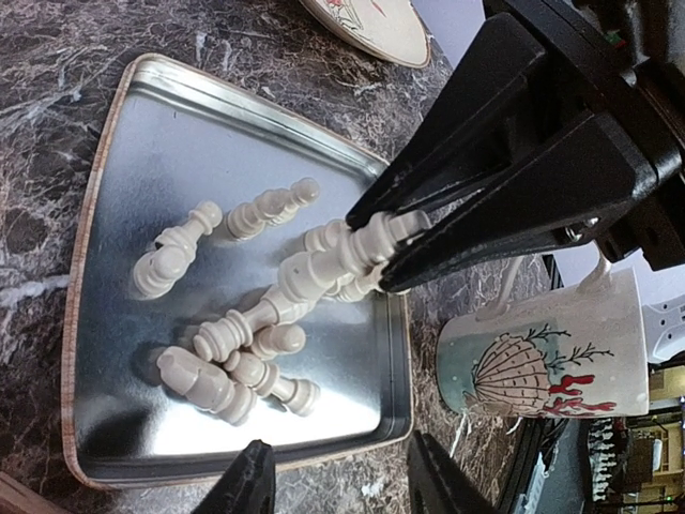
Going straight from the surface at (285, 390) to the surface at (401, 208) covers 0.086 metres.
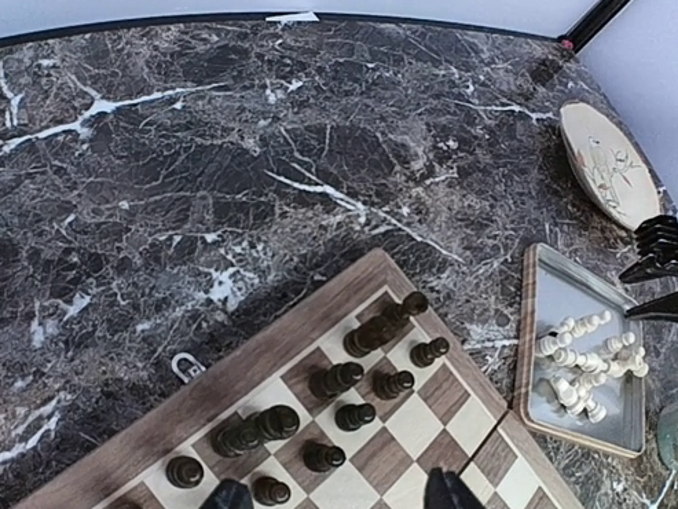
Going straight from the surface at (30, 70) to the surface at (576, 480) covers 0.543 metres.
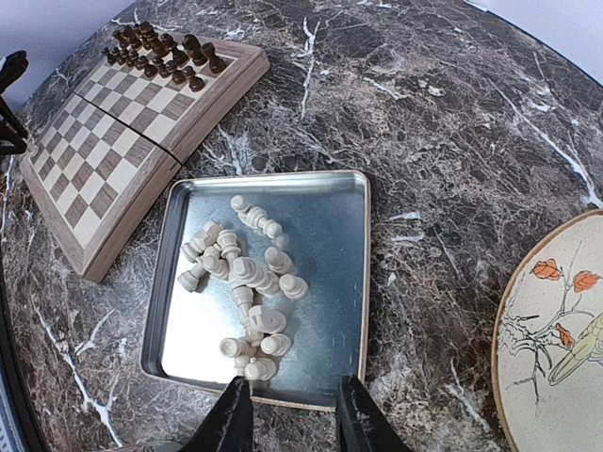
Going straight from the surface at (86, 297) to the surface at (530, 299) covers 0.376 metres.
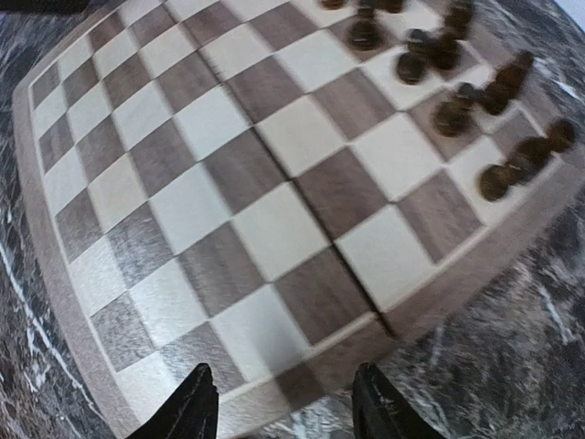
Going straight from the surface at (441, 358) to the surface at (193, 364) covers 0.115 metres.
